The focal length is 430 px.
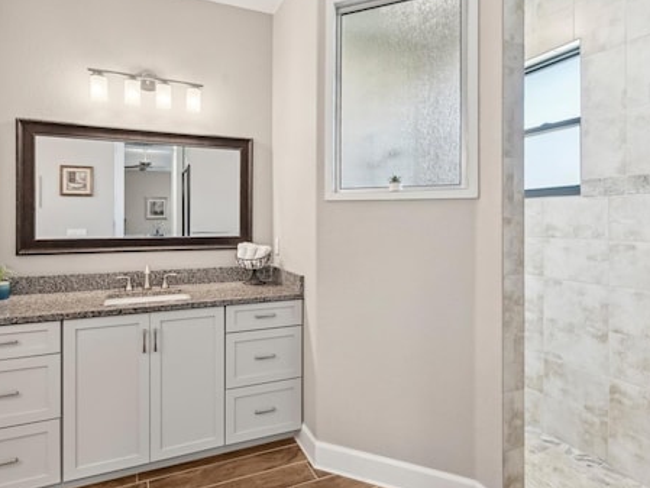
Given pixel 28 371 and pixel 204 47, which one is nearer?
pixel 28 371

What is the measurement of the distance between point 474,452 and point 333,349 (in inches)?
30.7

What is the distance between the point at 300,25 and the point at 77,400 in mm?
2368

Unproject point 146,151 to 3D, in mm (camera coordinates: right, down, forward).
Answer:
(-1153, -600, 2644)

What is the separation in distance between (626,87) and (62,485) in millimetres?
3461

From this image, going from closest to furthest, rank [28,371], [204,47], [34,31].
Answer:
[28,371] → [34,31] → [204,47]

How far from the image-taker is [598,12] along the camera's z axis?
8.06 feet

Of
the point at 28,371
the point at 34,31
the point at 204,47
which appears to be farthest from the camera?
the point at 204,47

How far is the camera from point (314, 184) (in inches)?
91.7

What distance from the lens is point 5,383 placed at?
1839 millimetres

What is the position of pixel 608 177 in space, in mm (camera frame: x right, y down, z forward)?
(1524, -370, 2468)

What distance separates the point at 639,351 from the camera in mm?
2369

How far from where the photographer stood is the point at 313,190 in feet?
7.70

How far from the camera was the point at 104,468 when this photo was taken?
6.80ft

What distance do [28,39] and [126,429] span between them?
223 centimetres

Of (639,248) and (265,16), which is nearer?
(639,248)

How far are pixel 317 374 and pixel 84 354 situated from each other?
1.20 meters

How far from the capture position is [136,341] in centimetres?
212

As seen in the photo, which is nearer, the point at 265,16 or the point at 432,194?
the point at 432,194

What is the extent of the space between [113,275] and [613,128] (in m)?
2.97

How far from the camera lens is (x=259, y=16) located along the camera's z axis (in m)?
2.93

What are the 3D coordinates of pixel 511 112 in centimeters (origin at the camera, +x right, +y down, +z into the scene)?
(78, -56, 188)

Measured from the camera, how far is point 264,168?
3.00 metres
